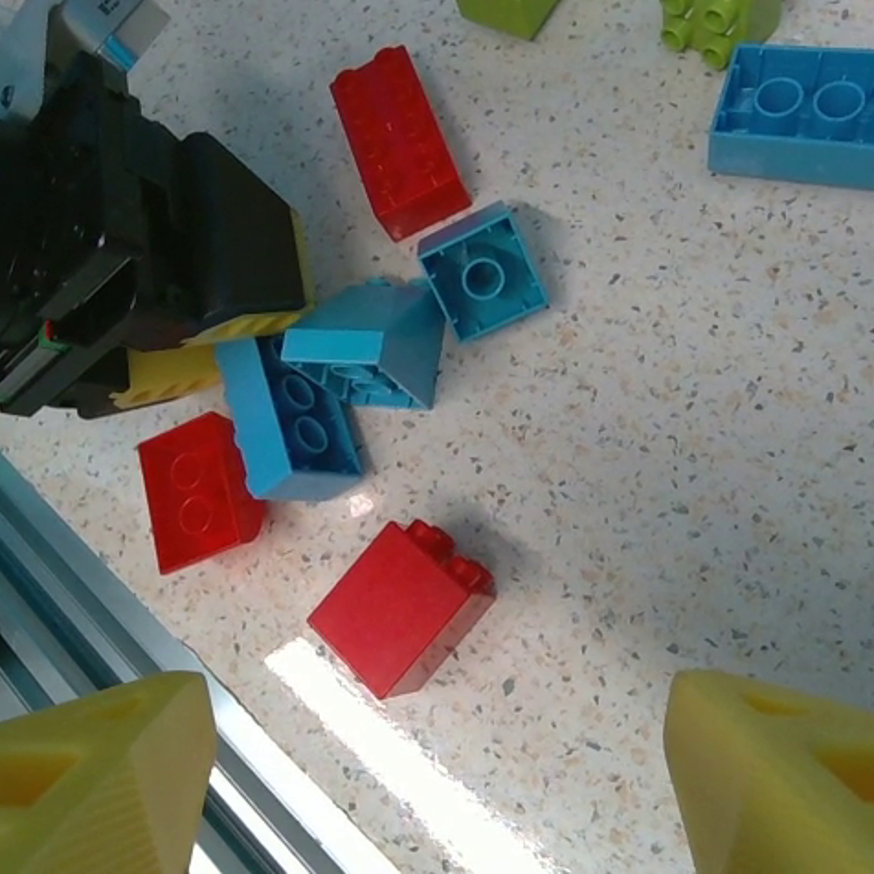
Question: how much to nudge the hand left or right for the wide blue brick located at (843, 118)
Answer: 119 millimeters right.

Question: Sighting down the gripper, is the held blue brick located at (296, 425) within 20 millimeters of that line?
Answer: No

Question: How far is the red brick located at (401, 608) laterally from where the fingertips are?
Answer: For the red brick located at (401, 608): 9 millimeters left.

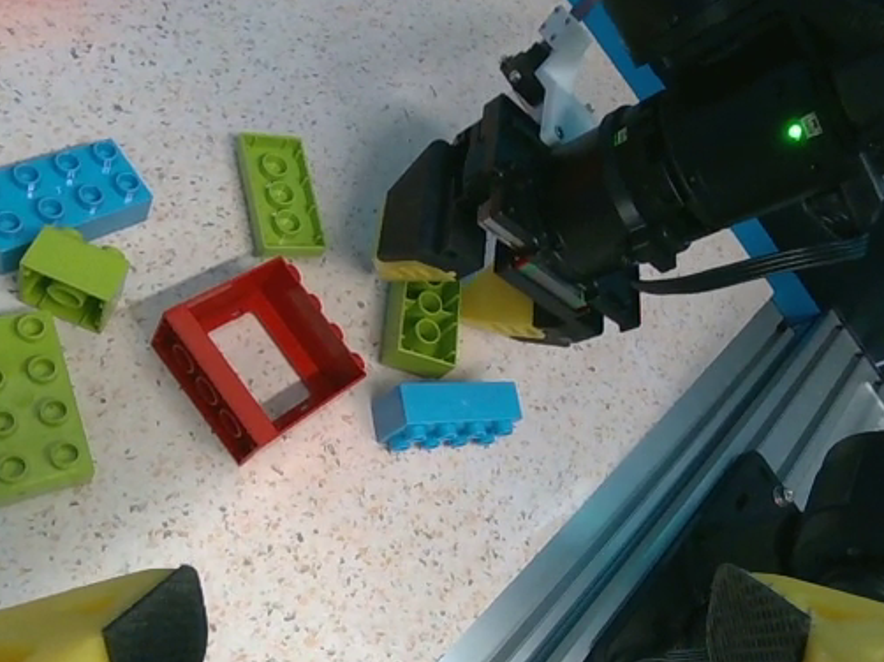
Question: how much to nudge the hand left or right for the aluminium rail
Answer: 69 millimeters right.

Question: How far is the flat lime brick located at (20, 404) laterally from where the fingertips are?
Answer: For the flat lime brick located at (20, 404): 151 millimeters left.

